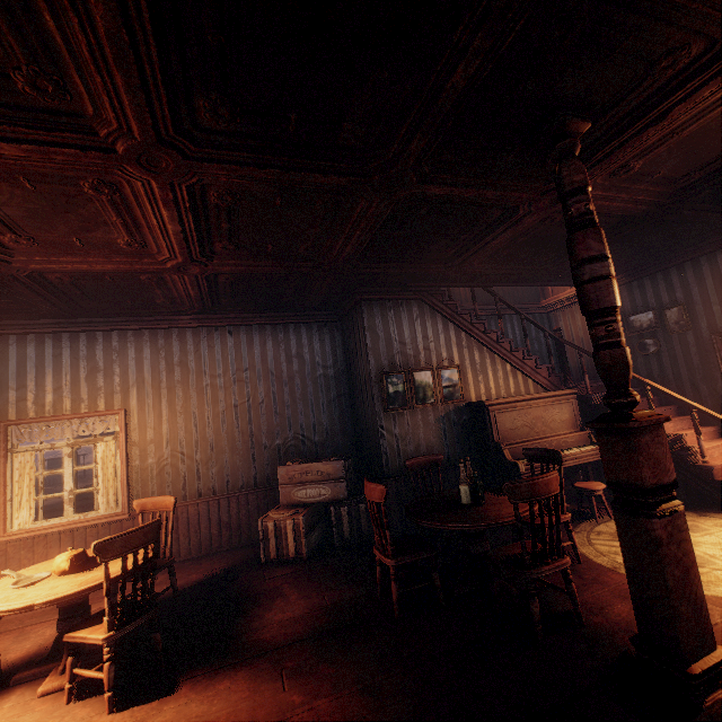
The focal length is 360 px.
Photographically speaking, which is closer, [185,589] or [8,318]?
[185,589]

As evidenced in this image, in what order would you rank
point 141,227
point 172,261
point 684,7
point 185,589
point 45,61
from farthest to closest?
point 185,589, point 172,261, point 141,227, point 684,7, point 45,61

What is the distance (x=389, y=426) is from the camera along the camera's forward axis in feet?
19.1

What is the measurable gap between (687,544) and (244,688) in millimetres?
3256

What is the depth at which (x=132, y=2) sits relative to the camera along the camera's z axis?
5.55ft

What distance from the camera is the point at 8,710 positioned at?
281 centimetres

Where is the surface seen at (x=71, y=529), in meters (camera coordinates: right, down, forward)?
(-4.24, 2.47, 5.29)

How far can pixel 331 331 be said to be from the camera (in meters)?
7.14

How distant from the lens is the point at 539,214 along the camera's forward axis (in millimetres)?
4273

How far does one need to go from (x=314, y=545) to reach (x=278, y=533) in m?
0.60

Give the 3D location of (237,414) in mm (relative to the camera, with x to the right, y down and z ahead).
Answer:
(-2164, 939, 6324)

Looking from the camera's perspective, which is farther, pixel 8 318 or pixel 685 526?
pixel 8 318

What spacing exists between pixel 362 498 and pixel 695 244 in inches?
270

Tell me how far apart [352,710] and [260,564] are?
10.0ft

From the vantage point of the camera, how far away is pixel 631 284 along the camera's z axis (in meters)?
7.10

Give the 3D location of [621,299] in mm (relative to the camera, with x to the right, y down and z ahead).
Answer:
(5259, -1243, 7301)

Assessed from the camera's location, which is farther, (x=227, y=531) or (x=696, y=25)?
(x=227, y=531)

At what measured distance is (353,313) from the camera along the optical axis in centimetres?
647

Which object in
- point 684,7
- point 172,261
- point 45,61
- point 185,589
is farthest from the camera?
point 185,589

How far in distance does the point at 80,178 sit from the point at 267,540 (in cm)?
465

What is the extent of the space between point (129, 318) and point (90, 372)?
1026 millimetres

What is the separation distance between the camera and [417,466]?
493 centimetres

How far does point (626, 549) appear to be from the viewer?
2.44m
